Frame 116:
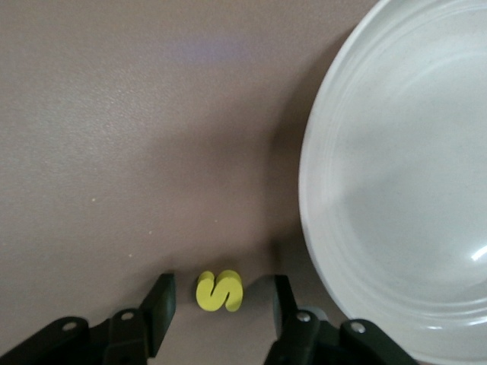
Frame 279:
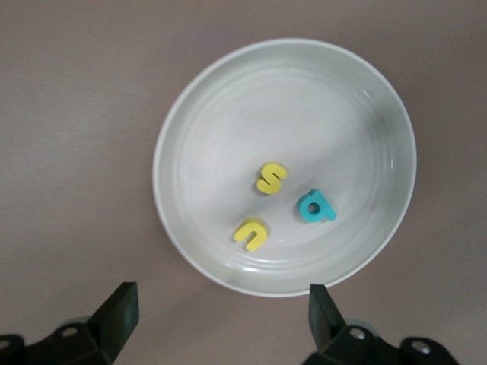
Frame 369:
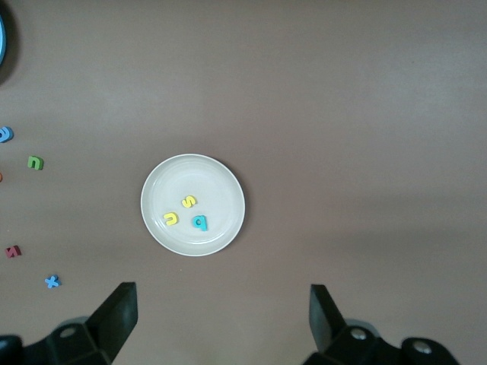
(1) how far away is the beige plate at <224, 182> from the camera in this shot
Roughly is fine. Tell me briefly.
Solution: About 22 inches.
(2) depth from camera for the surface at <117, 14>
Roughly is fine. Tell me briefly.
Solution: Around 21 inches.
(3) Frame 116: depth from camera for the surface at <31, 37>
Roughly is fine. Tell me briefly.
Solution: Estimated at 5 inches.
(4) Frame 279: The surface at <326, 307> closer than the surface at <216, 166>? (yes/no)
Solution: Yes
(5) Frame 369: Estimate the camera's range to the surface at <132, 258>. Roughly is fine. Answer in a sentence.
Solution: It's about 24 inches away.
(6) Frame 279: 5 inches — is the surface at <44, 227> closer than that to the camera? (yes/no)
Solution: No
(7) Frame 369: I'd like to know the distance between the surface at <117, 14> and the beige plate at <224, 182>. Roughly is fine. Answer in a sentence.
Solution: My estimate is 14 inches.
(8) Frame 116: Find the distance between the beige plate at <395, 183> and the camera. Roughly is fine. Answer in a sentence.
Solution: I'd say 6 inches.
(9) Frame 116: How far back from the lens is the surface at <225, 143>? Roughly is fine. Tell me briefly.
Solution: Estimated at 6 inches.
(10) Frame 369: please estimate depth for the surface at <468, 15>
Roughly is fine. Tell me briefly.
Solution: 20 inches or so.
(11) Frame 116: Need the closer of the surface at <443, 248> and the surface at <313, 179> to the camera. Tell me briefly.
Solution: The surface at <313, 179>, I think.
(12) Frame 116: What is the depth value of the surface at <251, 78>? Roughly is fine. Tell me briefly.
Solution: Around 6 inches.
